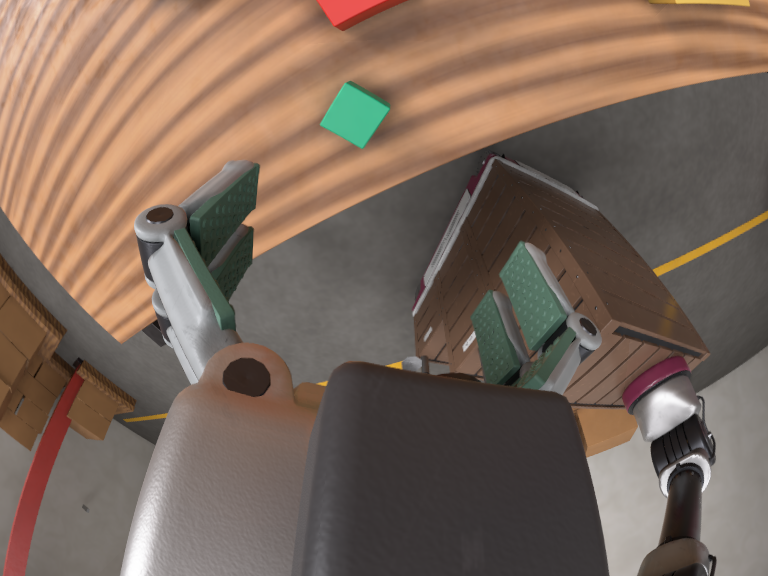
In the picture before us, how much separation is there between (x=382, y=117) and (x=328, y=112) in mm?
51

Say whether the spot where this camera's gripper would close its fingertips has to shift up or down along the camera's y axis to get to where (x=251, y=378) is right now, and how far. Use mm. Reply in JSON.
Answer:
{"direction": "down", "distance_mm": 32}

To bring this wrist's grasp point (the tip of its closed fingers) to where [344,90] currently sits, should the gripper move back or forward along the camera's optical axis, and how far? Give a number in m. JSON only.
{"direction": "forward", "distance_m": 0.113}

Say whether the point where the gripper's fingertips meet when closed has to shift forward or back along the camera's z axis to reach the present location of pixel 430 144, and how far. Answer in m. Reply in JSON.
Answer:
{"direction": "forward", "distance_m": 0.180}

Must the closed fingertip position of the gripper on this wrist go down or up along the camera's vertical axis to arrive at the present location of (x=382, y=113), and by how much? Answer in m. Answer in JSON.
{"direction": "up", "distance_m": 0.146}

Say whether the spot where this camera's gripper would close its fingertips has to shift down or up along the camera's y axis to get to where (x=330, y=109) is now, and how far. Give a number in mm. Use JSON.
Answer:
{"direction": "up", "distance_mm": 151}

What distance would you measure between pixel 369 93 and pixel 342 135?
50 mm

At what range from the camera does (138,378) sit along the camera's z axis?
7.664ft

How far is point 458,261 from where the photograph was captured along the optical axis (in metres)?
1.038

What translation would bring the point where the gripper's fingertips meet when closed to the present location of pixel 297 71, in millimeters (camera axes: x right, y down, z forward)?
(-87, -204, 126)

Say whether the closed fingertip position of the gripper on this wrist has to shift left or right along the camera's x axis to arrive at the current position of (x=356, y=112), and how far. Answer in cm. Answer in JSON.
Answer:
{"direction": "left", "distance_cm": 2.4}

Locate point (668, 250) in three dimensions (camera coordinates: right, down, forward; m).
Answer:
(1.603, -0.211, 1.257)

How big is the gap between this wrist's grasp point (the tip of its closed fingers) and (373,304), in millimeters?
1433

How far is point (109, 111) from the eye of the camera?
0.845 feet

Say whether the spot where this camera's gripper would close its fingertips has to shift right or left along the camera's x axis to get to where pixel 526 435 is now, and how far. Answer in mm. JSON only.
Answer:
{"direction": "right", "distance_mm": 16}

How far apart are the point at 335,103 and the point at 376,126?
0.148ft

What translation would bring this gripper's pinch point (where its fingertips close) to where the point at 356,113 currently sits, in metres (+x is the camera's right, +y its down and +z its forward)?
(-0.024, -0.147, 0.129)

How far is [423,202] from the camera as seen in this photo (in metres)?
1.193

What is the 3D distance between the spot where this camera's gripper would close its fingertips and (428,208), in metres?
1.129

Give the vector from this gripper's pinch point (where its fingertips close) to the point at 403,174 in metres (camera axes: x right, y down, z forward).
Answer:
(0.023, -0.111, 0.205)
